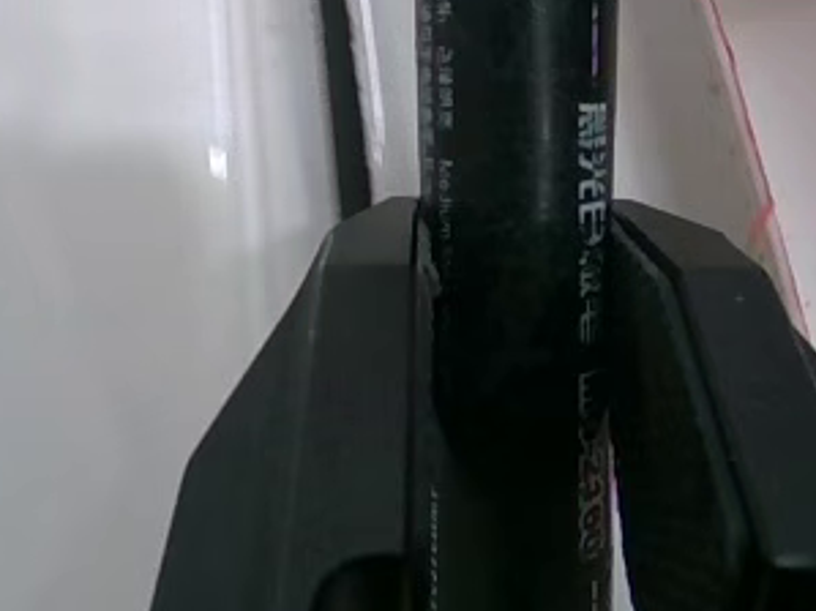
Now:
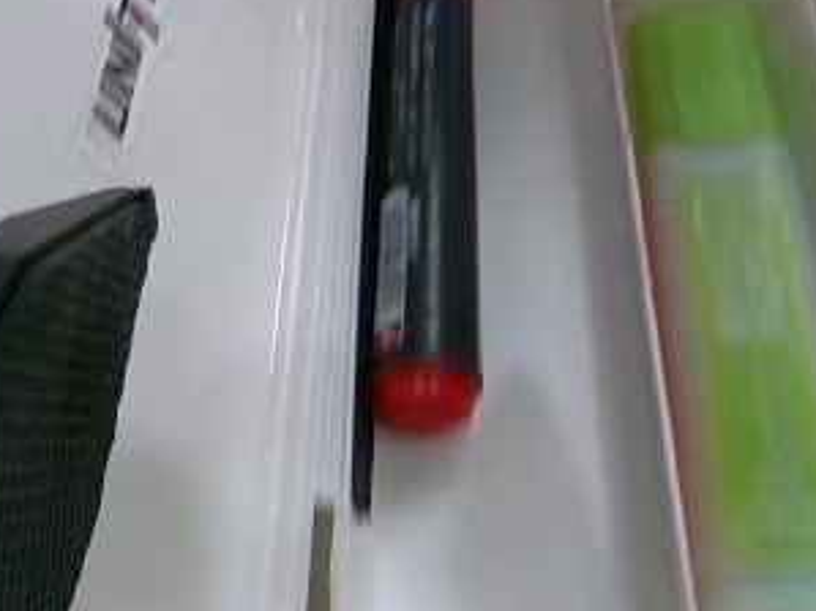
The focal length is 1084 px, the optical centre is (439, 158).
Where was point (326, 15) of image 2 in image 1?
[251, 36]
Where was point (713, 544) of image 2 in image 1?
out of view
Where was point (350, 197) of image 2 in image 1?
hidden
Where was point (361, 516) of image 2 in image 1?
out of view
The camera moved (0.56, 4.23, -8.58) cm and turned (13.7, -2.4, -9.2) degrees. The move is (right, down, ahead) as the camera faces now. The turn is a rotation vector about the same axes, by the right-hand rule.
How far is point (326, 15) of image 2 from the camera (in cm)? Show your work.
Same point in image 1: (251, 36)
Lens distortion: small
With the camera's turn undone = (251, 36) rotated by (-13.7, 2.4, 9.2) degrees = (299, 271)
Disparity in y = 271 - 15 = 256 px
Pixels from centre = 271 - 158 = 113 px
Depth = (focal length * move down - pixels from centre * move ahead) / disparity = (1084 * 4.23 - 113 * (-8.58)) / 256 = (4585.32 - (-969.54)) / 256 = 5554.86 / 256 = 21.7 cm
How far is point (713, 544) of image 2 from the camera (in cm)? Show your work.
Same point in image 1: out of view, so can't triangulate
Estimated depth: about 15.7 cm
